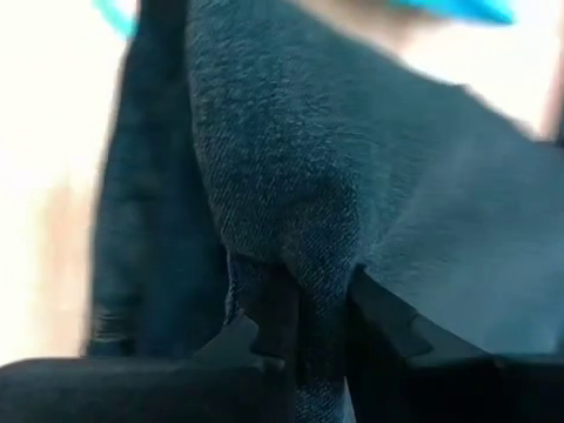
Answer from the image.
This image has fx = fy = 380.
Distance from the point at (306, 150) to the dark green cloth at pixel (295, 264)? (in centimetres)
3.2
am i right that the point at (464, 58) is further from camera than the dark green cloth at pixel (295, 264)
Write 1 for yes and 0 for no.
1
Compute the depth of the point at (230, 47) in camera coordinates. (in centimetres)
11.4
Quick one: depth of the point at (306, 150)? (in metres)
0.104
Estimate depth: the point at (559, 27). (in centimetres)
28.0
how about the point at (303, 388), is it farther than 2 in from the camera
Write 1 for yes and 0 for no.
1
